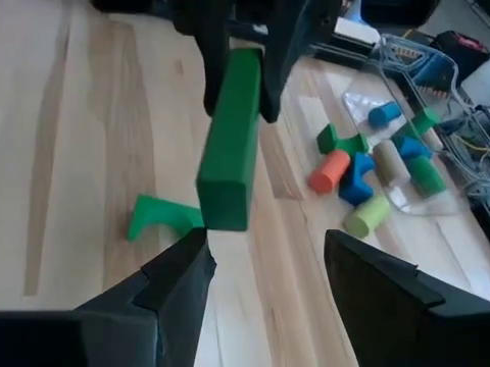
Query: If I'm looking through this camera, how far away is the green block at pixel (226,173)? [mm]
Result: 88 millimeters
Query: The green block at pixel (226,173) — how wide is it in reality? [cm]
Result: 1.5 centimeters
